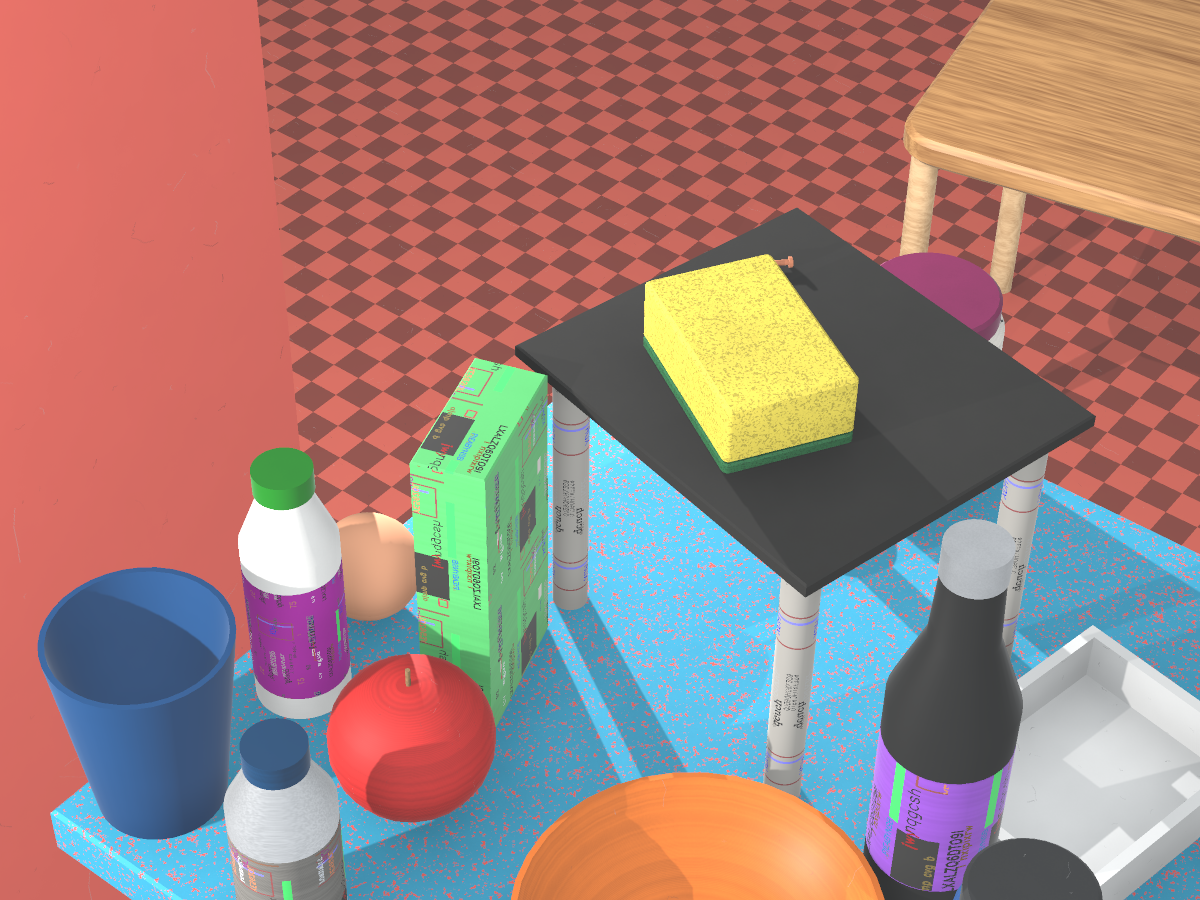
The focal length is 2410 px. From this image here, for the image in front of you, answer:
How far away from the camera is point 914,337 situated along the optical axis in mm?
1185

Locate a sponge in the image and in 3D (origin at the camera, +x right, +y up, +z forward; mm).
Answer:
(749,363), at (69, 40, 1107)

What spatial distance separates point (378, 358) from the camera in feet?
9.250

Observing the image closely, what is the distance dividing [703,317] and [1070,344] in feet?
5.897

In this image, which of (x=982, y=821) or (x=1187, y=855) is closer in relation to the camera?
(x=982, y=821)

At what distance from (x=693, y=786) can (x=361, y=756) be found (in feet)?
0.516

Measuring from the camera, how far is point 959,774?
3.416ft

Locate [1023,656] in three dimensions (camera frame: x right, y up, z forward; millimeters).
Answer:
(221, -108, 1260)

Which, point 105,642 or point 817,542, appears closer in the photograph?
point 817,542

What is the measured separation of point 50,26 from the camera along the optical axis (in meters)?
1.456

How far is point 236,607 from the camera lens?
6.204 ft

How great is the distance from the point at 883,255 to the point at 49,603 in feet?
4.984

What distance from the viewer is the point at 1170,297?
9.591ft

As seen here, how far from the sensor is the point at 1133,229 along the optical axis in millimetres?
3025

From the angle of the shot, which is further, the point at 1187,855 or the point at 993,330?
the point at 993,330

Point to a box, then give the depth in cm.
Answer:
(484, 528), 111.8 cm

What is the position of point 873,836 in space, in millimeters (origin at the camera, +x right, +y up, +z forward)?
(125, -177, 1102)

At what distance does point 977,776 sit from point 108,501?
0.839m

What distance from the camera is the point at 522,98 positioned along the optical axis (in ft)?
10.582
